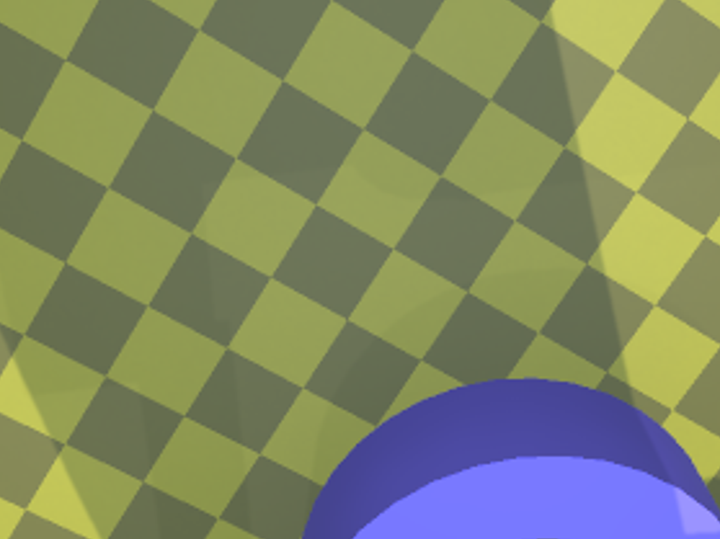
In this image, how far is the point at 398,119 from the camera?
0.440 ft

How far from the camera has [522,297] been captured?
0.14 m

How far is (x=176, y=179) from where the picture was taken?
13.6cm

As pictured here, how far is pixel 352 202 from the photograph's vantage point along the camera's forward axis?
0.450 ft

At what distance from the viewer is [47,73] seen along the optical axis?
132mm

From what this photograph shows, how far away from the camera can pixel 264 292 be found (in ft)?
0.46
